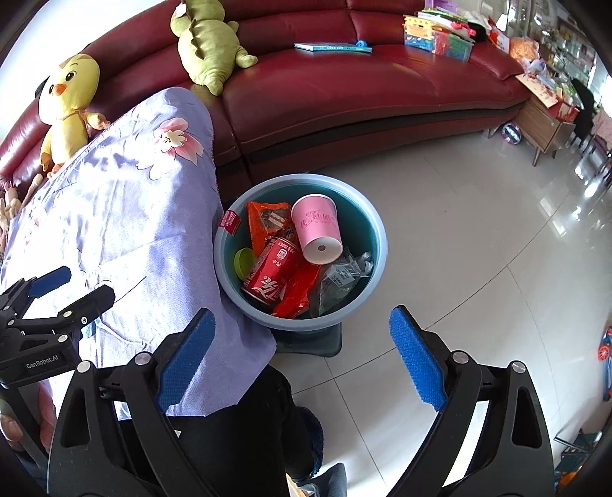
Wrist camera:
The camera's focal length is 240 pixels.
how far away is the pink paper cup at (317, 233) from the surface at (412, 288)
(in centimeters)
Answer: about 53.6 cm
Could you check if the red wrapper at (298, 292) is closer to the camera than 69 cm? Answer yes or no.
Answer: yes
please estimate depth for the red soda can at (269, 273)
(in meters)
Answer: about 0.320 m
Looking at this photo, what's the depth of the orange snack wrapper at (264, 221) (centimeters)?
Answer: about 34.5 cm
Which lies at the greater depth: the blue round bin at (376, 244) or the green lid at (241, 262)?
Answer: the green lid
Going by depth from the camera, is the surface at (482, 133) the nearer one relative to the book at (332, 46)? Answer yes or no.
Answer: no
